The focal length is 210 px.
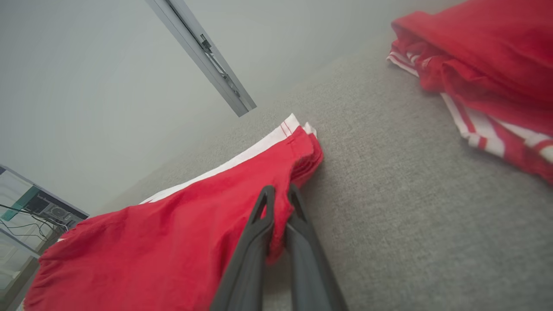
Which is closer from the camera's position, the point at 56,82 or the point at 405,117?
the point at 405,117

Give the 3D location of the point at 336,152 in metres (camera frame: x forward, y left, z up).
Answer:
(0.174, -0.049, 0.016)

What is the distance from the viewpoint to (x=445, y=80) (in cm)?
13.5

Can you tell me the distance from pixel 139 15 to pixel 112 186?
70.8 cm

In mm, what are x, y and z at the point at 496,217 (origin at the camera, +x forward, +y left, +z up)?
(95, -102, -21)

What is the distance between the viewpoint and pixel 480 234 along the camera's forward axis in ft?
0.309

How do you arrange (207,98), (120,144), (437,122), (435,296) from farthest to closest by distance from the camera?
(120,144)
(207,98)
(437,122)
(435,296)

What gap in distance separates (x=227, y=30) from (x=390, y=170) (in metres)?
0.594

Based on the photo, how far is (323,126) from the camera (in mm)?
209

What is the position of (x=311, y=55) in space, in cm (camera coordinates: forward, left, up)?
(58.7, -9.7, 32.3)

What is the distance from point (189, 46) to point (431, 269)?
0.688 meters

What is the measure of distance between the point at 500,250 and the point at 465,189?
3.3 cm

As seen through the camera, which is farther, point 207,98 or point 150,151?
point 150,151

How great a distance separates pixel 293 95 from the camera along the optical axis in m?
0.323

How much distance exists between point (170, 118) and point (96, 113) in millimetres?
249

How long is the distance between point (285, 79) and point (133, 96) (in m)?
0.475

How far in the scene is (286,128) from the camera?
0.683 feet

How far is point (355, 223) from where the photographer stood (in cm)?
12.8

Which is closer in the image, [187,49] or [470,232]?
[470,232]

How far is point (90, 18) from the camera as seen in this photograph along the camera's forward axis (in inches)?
20.64

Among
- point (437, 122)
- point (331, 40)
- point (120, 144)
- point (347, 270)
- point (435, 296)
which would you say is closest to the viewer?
point (435, 296)

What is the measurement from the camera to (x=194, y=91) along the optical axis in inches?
25.68

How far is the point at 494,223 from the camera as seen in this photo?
9.4 centimetres
